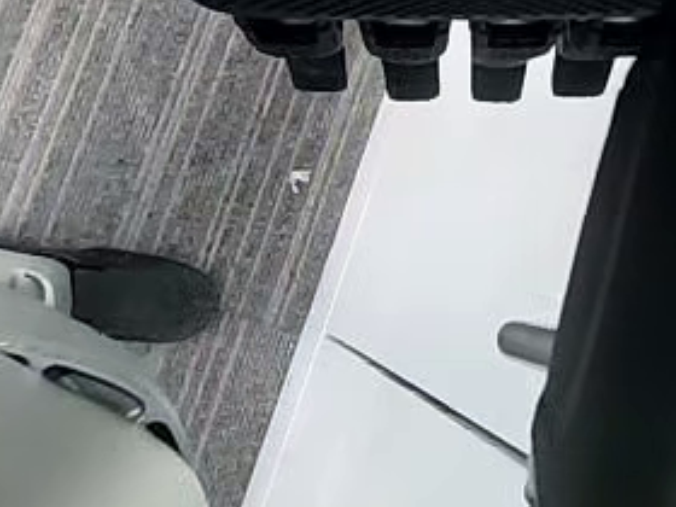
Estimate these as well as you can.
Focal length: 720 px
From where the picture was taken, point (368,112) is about 25.6 inches away.
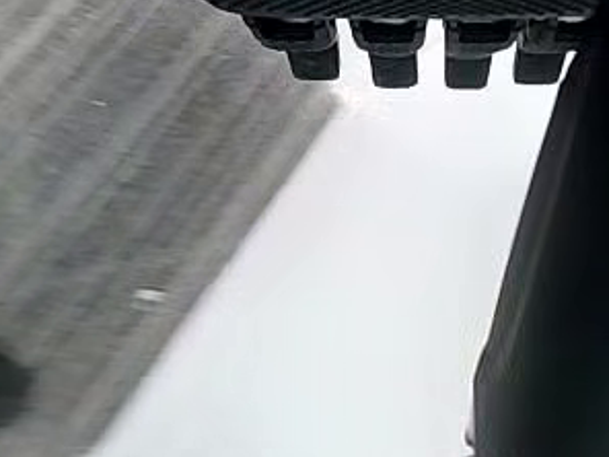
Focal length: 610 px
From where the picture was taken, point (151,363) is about 25.4 inches away.
